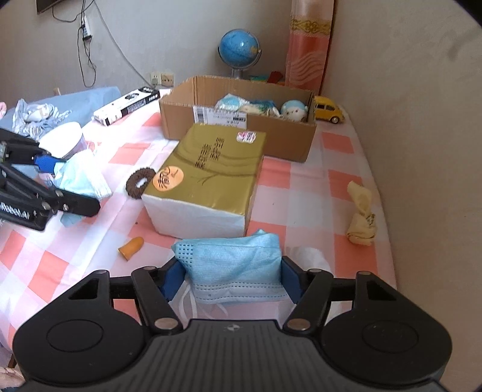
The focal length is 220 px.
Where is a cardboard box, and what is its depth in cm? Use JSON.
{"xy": [201, 192], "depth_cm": 18.9}
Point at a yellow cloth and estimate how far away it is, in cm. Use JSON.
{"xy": [362, 230], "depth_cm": 21.1}
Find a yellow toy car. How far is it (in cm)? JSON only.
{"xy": [327, 110], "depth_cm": 39.4}
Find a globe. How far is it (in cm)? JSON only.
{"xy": [238, 48], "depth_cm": 86.0}
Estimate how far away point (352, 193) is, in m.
0.230
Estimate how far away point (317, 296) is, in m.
0.070
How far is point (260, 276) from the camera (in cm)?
12.0
